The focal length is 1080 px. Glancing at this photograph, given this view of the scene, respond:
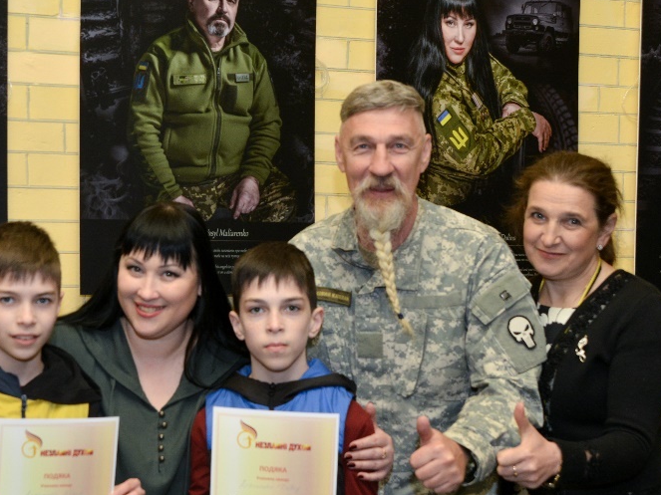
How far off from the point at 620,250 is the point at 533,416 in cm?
213

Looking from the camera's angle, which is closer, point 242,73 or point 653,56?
point 242,73

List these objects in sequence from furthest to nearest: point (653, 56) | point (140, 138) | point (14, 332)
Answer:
point (653, 56) > point (140, 138) > point (14, 332)

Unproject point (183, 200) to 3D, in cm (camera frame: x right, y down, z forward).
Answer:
(-55, -18, 405)

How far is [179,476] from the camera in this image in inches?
102

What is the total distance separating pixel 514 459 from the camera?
9.09ft

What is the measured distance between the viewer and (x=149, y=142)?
401cm

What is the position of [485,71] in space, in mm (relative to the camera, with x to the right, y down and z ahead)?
(622, -719, 4608)

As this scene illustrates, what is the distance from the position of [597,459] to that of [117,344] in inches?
49.9

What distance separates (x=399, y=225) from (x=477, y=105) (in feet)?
5.69

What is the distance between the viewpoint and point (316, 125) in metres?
4.34

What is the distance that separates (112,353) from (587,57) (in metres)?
2.97

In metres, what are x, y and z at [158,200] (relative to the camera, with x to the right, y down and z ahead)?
(-0.65, -0.18, 4.05)

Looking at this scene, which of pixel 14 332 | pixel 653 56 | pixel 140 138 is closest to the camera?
pixel 14 332

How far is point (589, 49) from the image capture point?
4.88m

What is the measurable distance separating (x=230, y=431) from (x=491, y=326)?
86cm

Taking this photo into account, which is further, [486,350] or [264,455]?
[486,350]

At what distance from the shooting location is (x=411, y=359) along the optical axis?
295 cm

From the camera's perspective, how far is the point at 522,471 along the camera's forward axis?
110 inches

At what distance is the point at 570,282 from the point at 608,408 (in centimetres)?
39

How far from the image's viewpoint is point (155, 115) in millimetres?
4023

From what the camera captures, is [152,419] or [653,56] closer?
[152,419]

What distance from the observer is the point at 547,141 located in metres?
4.73
